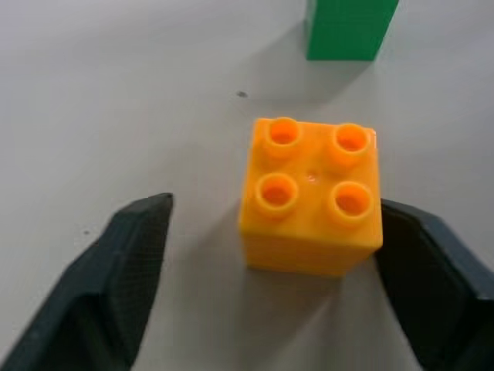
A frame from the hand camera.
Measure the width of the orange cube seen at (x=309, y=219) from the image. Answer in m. 0.034 meters.
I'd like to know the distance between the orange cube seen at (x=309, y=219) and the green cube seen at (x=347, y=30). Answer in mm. 94 millimeters.
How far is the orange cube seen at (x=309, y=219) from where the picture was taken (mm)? 73 millimeters.
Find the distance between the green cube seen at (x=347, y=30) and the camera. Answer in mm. 125 millimeters.
